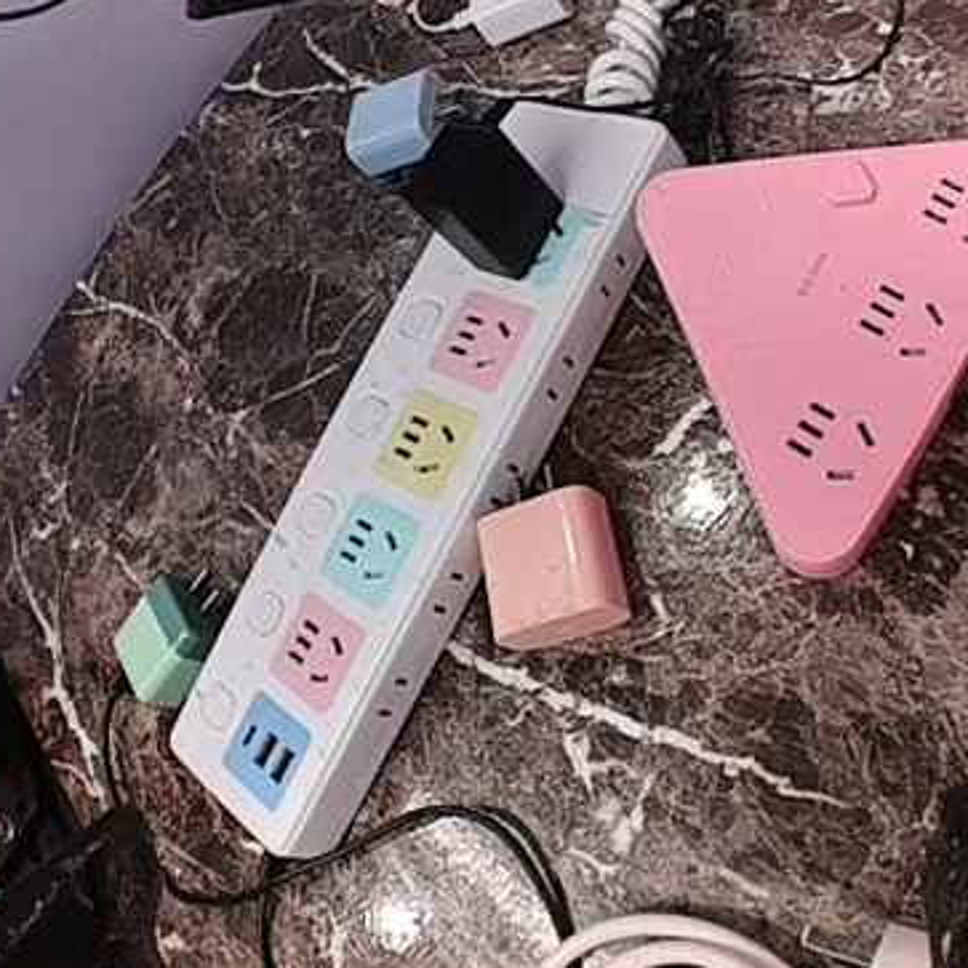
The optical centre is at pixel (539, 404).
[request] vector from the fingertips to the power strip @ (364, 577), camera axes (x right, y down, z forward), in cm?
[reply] (-6.1, 0.8, 21.6)
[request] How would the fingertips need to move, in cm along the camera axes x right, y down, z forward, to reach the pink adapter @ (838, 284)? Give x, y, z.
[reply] (8.9, -8.7, 16.6)
